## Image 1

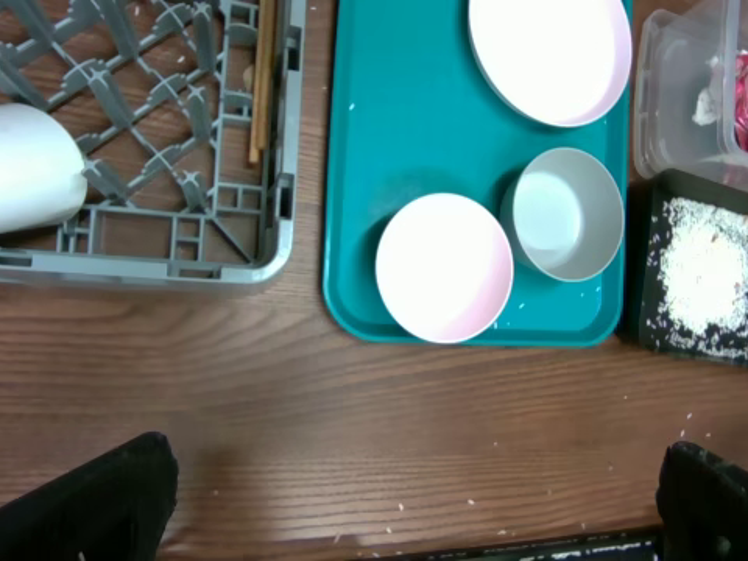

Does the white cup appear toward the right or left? left
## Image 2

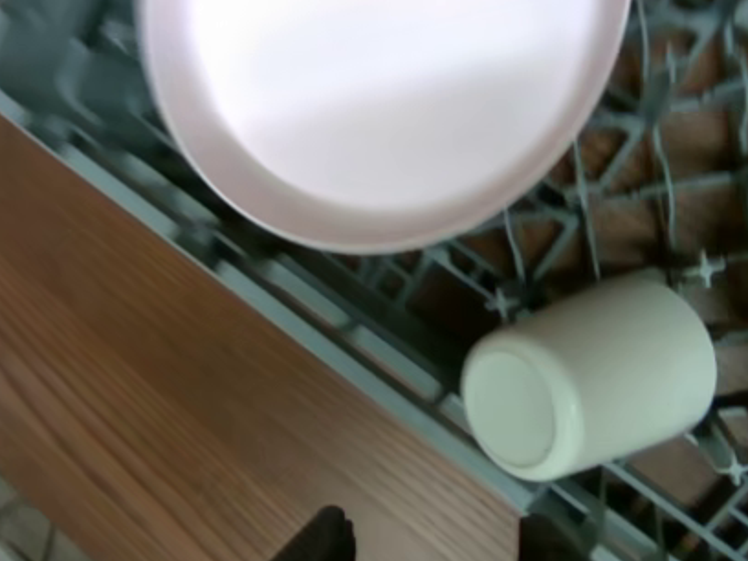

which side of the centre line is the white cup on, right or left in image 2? right
